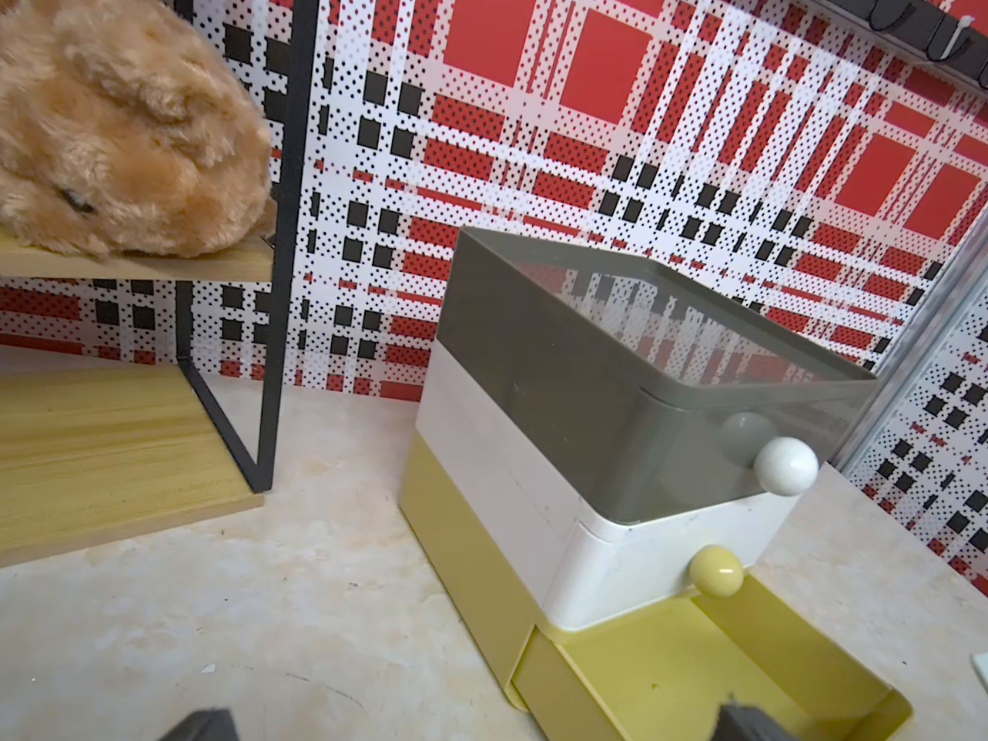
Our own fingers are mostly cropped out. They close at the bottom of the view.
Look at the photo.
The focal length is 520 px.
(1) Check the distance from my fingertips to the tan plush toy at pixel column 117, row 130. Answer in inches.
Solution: Approx. 9.6 inches
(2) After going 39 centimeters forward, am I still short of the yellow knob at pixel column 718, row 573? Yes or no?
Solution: No
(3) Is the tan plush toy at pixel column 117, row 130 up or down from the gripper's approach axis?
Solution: Up
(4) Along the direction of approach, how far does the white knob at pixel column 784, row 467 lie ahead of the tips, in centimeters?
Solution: Approx. 16.1 centimeters
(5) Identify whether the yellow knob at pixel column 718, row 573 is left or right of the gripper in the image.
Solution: Right
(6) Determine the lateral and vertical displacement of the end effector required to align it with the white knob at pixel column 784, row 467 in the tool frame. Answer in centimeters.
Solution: 15.4 centimeters to the right and 3.9 centimeters down
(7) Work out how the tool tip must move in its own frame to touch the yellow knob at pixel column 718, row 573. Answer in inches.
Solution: 5.5 inches to the right, 4.2 inches down and 6.6 inches forward
